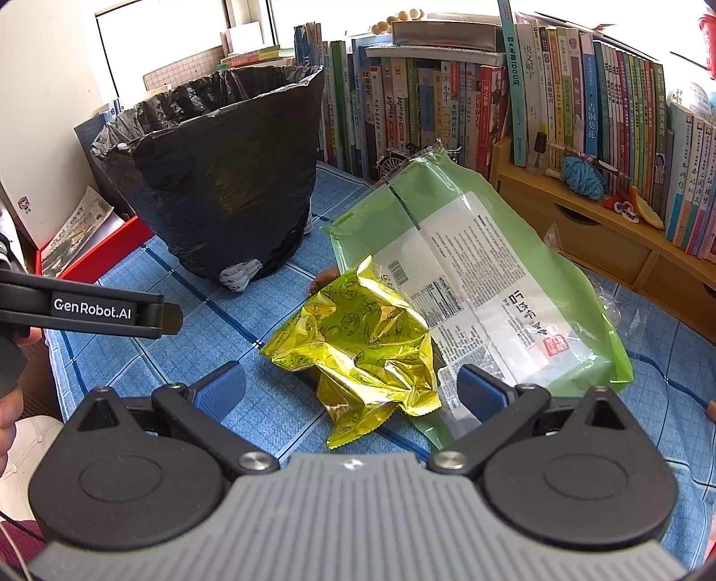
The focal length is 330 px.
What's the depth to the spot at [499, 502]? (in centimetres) approximately 4.2 centimetres
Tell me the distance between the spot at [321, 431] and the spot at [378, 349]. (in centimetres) approximately 9.2 centimetres
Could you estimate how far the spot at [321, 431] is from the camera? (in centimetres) approximately 28.0 centimetres
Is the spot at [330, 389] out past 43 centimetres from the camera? no
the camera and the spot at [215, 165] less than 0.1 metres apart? no
